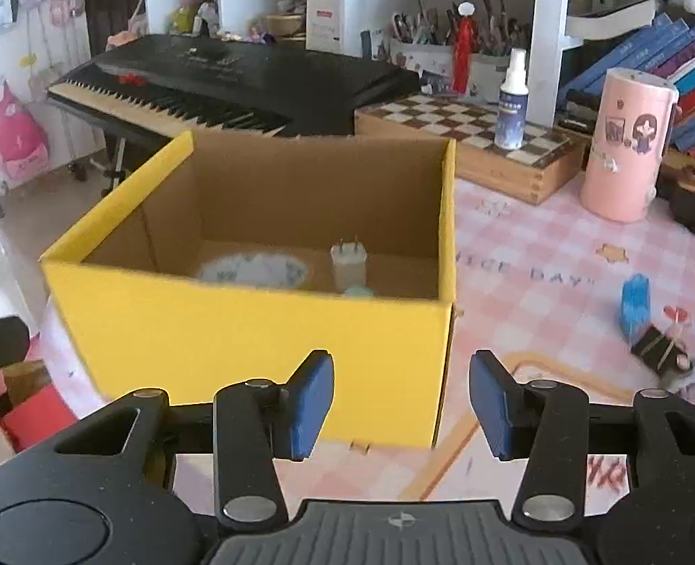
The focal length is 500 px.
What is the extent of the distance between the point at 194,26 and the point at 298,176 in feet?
3.426

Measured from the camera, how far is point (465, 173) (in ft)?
1.921

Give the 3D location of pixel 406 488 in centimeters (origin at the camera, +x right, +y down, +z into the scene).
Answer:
(3.2, 12.1, 27.8)

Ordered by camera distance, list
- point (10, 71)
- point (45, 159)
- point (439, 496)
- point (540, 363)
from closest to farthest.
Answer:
point (439, 496), point (540, 363), point (10, 71), point (45, 159)

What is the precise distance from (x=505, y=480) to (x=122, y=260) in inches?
11.80

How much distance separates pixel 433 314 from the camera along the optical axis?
9.07 inches

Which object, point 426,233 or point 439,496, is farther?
point 426,233

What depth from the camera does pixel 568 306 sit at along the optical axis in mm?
403

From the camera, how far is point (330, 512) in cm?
5.9

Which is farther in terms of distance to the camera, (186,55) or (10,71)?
(10,71)

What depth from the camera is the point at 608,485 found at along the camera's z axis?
10.40 inches

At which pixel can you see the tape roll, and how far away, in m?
(252, 269), 0.399 m

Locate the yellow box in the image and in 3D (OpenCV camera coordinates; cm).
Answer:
[254,333], at (-4.8, 2.7, 25.7)

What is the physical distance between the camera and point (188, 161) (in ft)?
1.424

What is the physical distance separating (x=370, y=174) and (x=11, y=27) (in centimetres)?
238.9

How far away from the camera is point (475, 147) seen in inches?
22.33

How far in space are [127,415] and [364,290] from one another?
33.6cm

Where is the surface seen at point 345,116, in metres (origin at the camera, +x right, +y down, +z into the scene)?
(-0.006, -0.230, 0.681)

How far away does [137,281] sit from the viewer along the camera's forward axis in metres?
0.252
